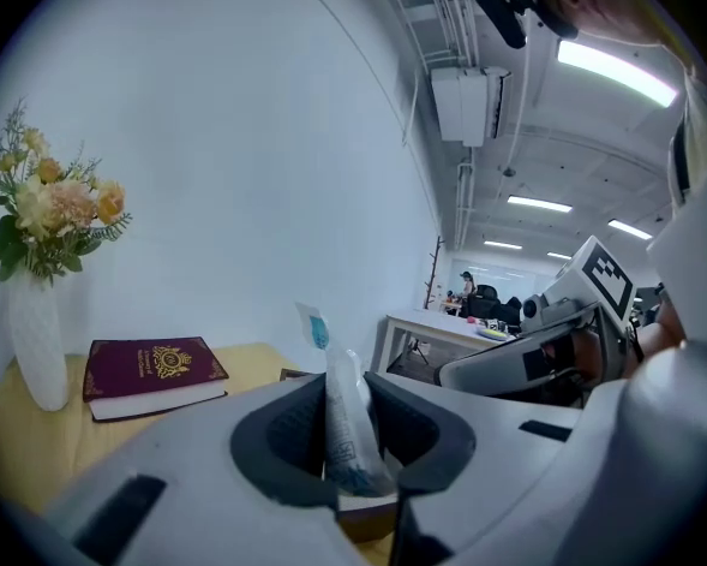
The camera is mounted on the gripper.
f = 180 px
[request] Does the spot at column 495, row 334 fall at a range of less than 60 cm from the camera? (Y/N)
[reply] N
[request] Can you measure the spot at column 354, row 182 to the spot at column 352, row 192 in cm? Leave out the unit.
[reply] 5.3
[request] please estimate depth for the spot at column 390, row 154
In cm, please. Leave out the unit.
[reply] 97.1
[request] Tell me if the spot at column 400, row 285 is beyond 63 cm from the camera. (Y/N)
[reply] Y
